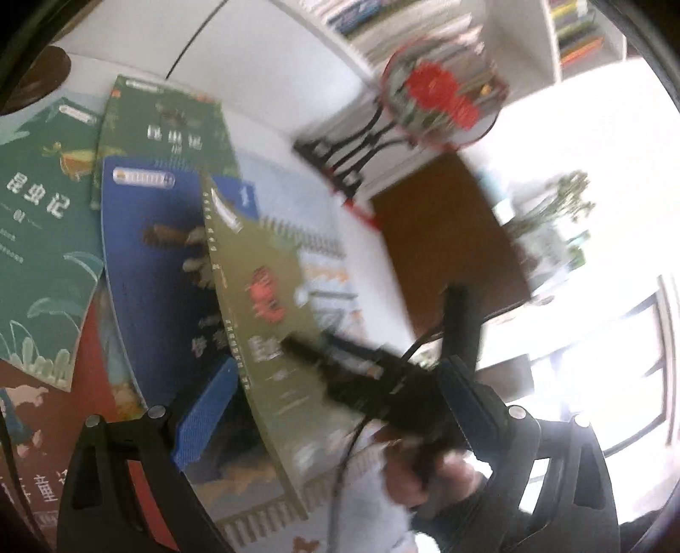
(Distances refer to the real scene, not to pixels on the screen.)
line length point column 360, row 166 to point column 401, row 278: 24 centimetres.
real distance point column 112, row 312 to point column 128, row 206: 7 centimetres.
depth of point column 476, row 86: 29 centimetres.
